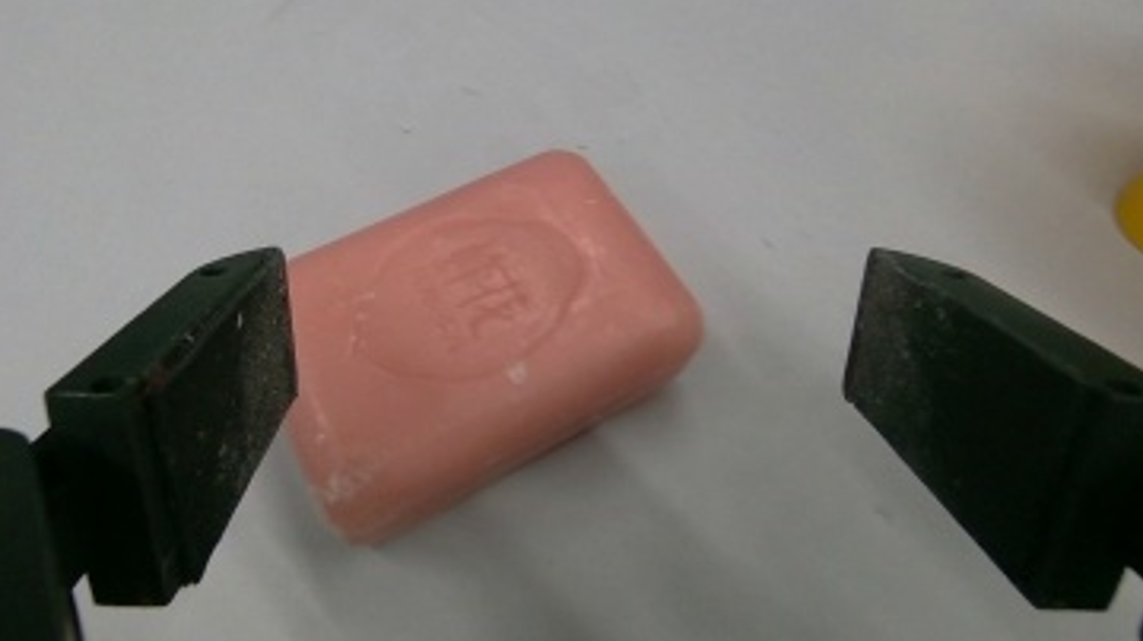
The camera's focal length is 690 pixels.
1. Quick check: the pink soap bar wider than 3.4 cm? Return a boolean.
true
2. From where this photo was taken, how far away is the pink soap bar? Answer in centimetres.
about 12.5 cm
